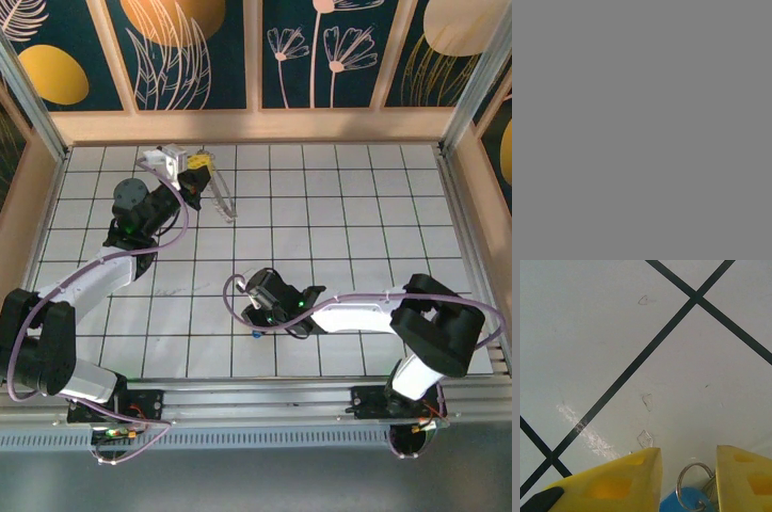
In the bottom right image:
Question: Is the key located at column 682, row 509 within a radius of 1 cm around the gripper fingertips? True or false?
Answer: false

